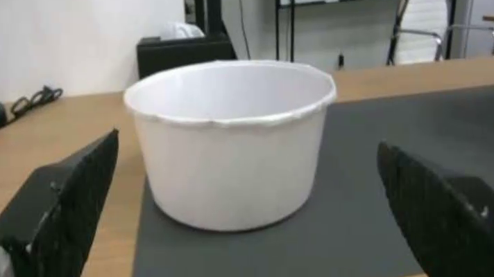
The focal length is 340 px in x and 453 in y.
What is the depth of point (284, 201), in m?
0.321
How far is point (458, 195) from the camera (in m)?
0.085
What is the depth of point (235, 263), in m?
0.288
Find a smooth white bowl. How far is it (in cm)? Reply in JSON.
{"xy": [231, 130], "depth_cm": 27.1}
